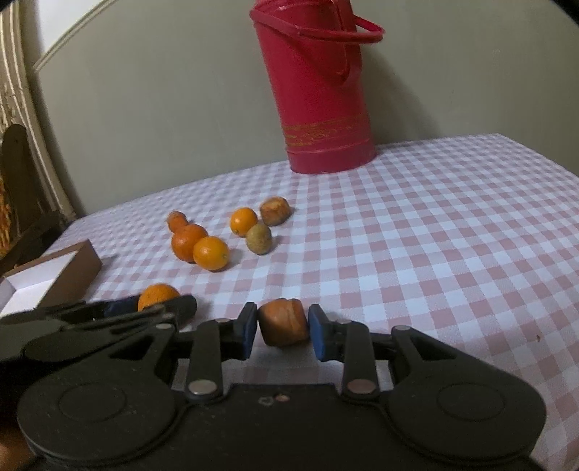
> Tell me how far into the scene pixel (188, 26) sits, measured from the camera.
0.392 meters
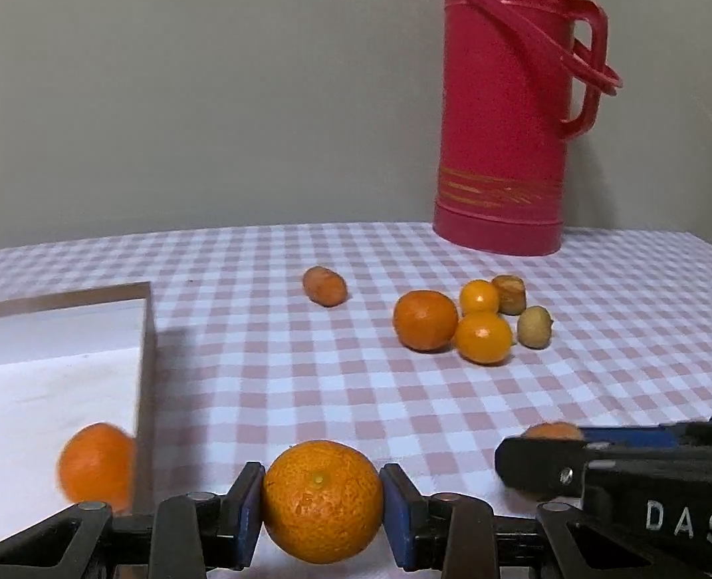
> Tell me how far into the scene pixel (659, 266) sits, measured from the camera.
0.518 meters
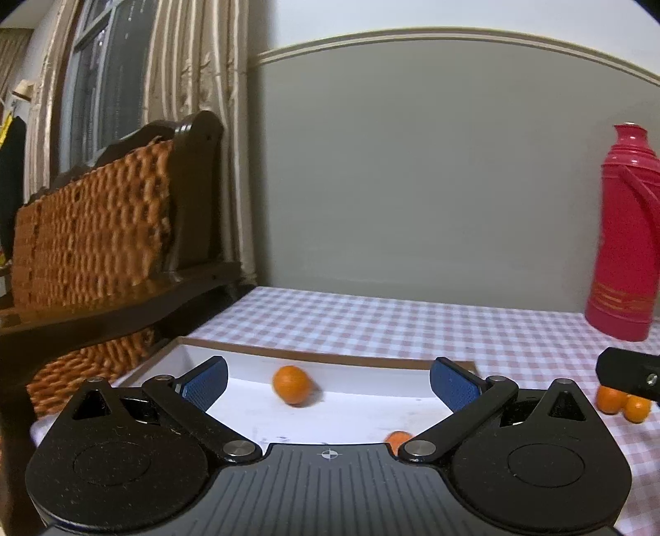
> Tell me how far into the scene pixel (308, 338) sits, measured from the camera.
0.439 meters
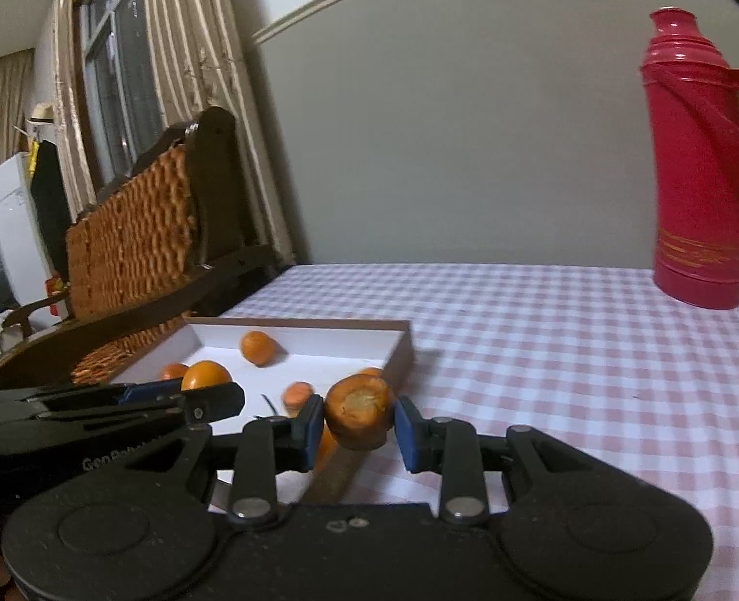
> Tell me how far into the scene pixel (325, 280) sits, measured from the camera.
0.643 meters
